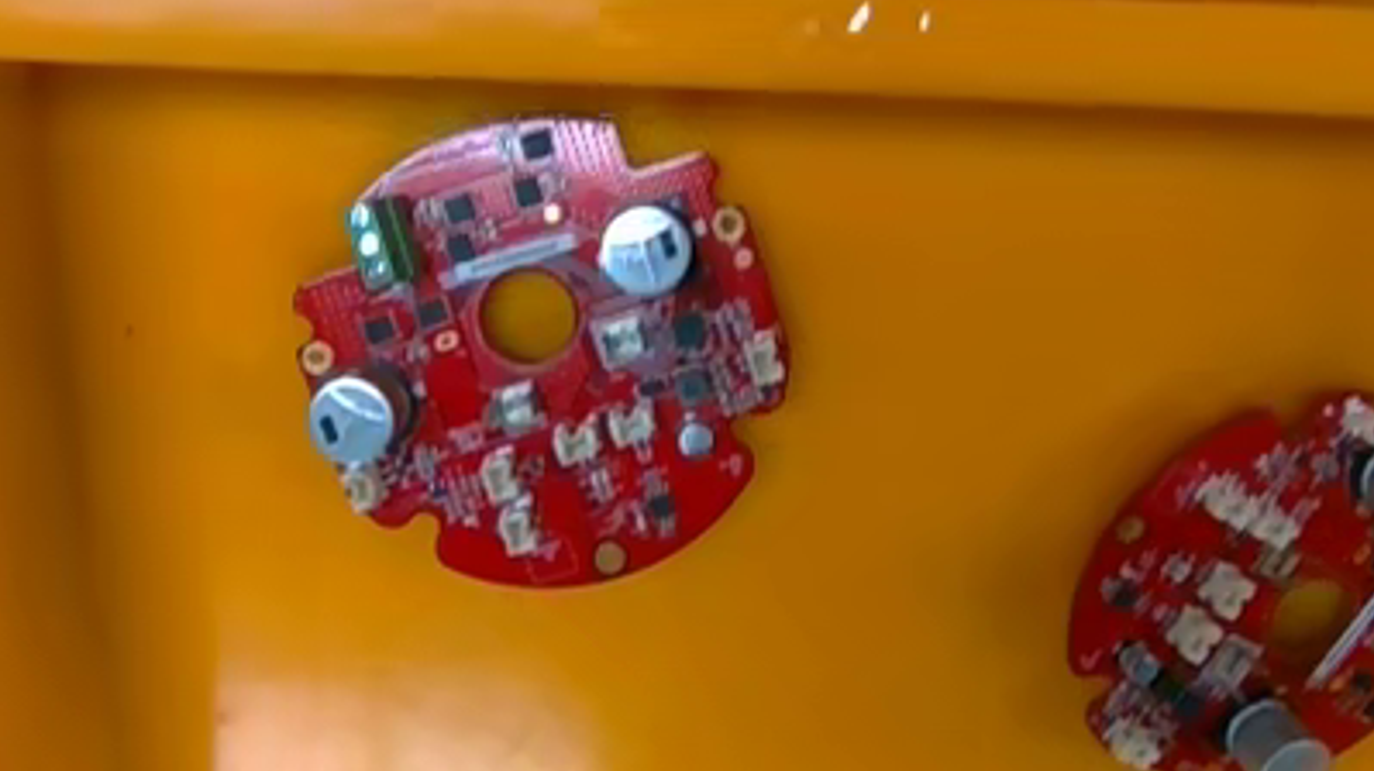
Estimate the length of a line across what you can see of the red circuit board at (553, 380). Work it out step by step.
True size ≈ 9.1 cm
Edges: (471, 133), (618, 573)
Size in pixels = √((618 - 471)² + (573 - 133)²) = 464 px
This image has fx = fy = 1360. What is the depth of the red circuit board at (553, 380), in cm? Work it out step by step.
Depth = focal length × true size / size in pixels = 1360 × 9.1 / 464 = 26.7 cm
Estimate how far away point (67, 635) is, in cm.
28.2
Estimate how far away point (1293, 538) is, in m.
0.269
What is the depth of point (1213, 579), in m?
0.271
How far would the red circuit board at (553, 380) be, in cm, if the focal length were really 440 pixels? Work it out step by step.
Depth = focal length × true size / size in pixels = 440 × 9.1 / 464 = 8.6 cm
